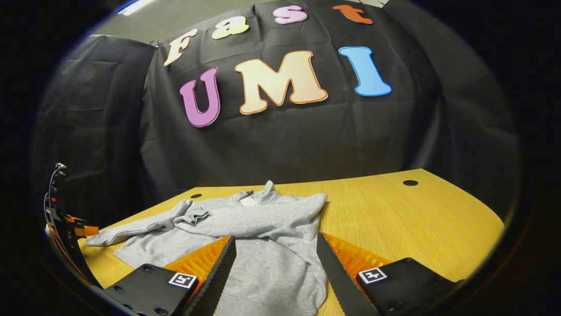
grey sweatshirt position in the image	(x=259, y=243)
